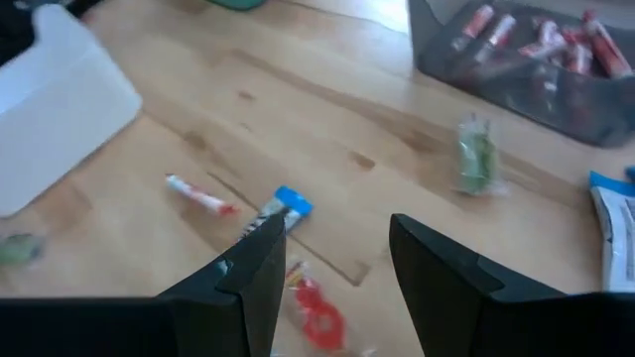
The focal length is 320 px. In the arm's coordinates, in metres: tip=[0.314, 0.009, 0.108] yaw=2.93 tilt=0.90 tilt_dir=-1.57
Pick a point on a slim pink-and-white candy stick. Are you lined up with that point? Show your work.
Slim pink-and-white candy stick: pixel (189, 189)
Spot straight below the gripper: (378, 290)
Error right in the picture ≈ -0.147 m
Error up in the picture ≈ 0.084 m
Picture right, in the arm's axes = (cos(yaw), sin(yaw)) = (cos(2.93), sin(2.93)) = (-0.978, 0.210)
Picture up, in the arm's axes = (-sin(yaw), cos(yaw)) = (-0.210, -0.978)
Move = error right × picture right + error up × picture up = -0.147 × (-0.978, 0.210) + 0.084 × (-0.210, -0.978) = (0.126, -0.113) m
New position = tip + move = (0.314, 0.009) + (0.126, -0.113) = (0.440, -0.104) m
Length of the move = √(0.126² + (-0.113)²) = 0.169 m
Lined up (within 0.02 m)? 0.169 ≥ 0.02, so no
